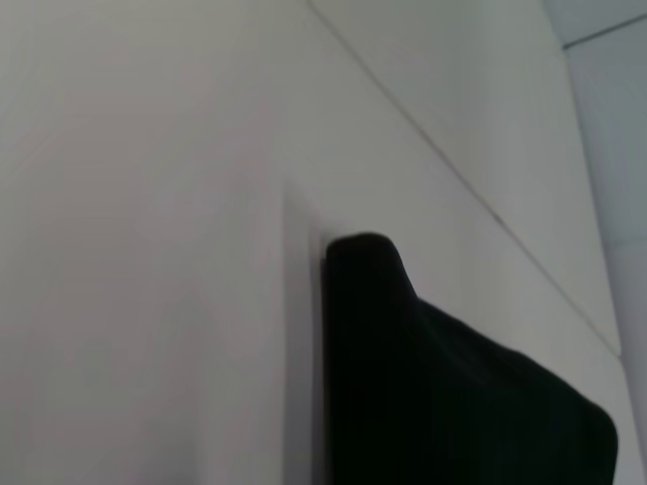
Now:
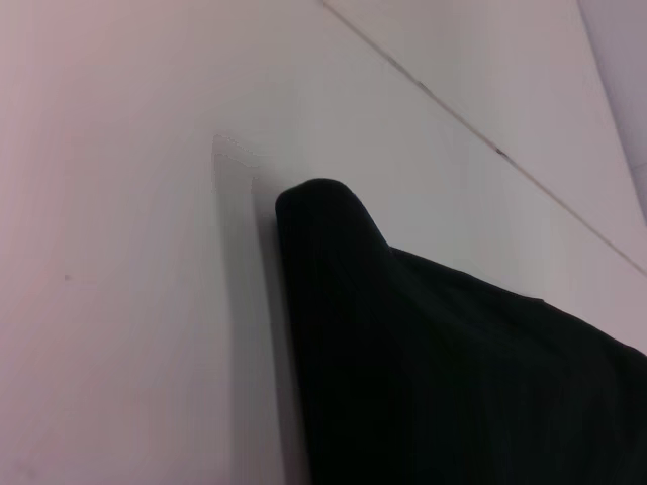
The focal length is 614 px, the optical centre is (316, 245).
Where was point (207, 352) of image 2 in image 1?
[269, 358]
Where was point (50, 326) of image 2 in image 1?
[170, 322]
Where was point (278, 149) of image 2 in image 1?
[329, 198]
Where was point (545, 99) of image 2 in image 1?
[537, 174]
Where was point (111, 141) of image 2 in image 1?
[218, 181]
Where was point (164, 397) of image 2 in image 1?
[239, 389]
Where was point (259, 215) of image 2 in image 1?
[311, 250]
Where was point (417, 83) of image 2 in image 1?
[436, 151]
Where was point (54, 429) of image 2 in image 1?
[168, 401]
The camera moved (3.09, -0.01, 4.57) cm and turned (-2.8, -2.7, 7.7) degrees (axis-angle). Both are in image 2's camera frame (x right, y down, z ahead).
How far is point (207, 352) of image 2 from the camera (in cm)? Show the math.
Match in image 1: (269, 358)
Lens distortion: small
Without the rotation = (269, 358) rotated by (2.8, 2.7, -7.7) degrees = (312, 330)
Parallax in x = 312 - 207 = 105 px
Pixels from centre = 312 - 316 = -4 px
Depth = (focal length · move right - pixels from centre · move ahead) / parallax = (614 · 3.09 - (-4) · 4.57) / 105 = (1897.26 - (-18.28)) / 105 = 1915.54 / 105 = 18.2 cm
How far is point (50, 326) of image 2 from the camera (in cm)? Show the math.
Match in image 1: (170, 322)
Lens distortion: small
Without the rotation = (170, 322) rotated by (2.8, 2.7, -7.7) degrees = (210, 308)
Parallax in x = 210 - 50 = 160 px
Pixels from centre = 210 - 316 = -106 px
Depth = (focal length · move right - pixels from centre · move ahead) / parallax = (614 · 3.09 - (-106) · 4.57) / 160 = (1897.26 - (-484.42)) / 160 = 2381.68 / 160 = 14.9 cm
